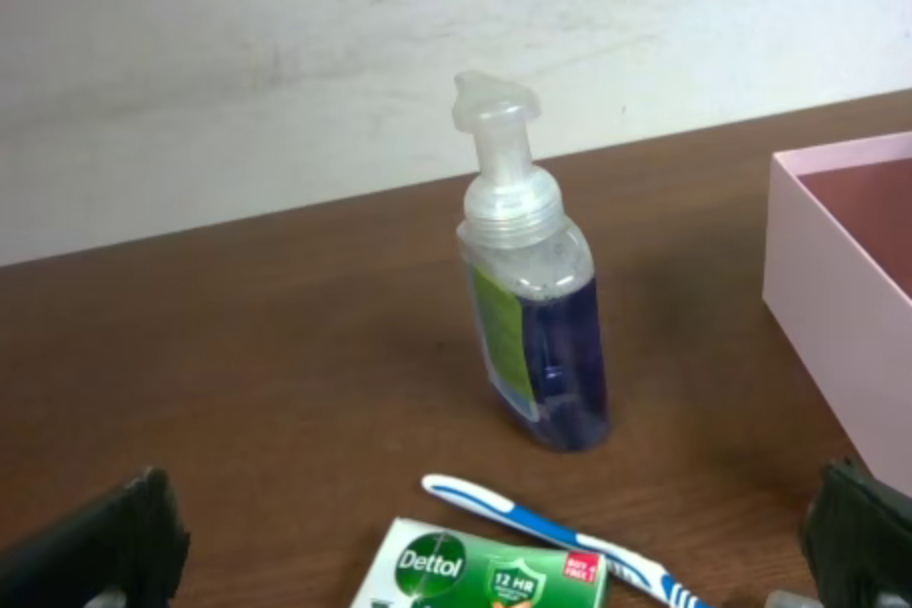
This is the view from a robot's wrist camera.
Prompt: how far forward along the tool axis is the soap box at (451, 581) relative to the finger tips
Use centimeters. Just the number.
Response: 9.1

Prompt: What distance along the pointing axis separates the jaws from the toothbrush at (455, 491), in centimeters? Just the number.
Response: 15.1

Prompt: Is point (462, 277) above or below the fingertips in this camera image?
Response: above

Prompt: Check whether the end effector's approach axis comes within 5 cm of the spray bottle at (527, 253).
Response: yes

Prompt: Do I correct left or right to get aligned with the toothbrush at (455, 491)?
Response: left

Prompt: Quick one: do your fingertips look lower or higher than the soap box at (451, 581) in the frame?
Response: higher

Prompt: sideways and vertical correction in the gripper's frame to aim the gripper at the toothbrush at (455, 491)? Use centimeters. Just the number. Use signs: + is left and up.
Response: (2.0, -14.8)

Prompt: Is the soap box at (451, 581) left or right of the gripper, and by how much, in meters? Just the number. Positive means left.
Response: 0.017

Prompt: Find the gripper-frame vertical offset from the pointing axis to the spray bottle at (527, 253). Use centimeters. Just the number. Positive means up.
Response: -3.6

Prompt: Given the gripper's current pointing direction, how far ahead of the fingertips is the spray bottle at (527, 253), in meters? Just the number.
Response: 0.166

